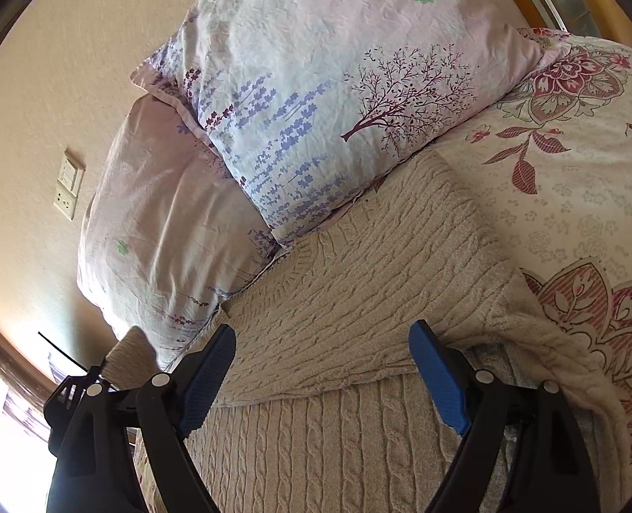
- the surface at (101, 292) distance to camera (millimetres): 364
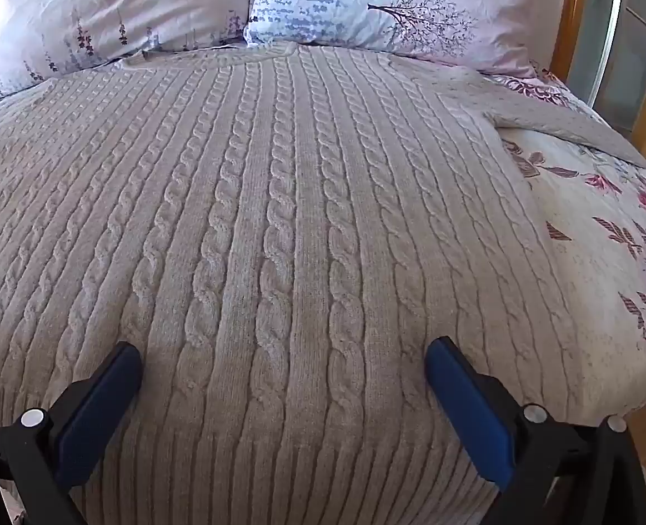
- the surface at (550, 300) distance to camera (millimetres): 137
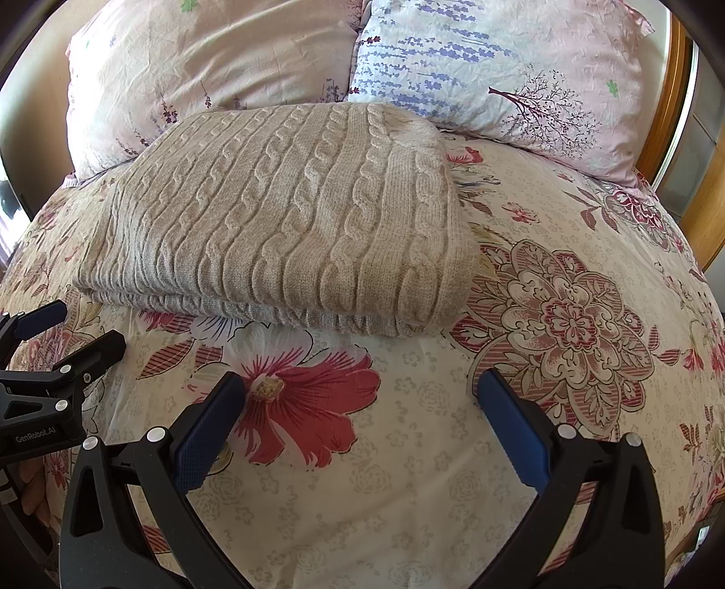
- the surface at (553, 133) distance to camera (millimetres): 207
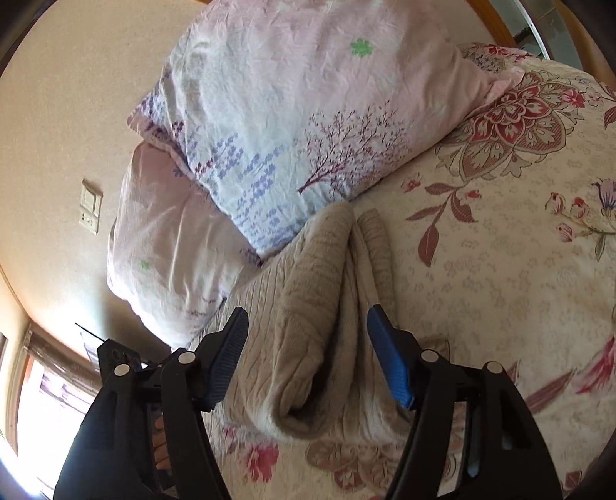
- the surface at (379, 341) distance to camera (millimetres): 99
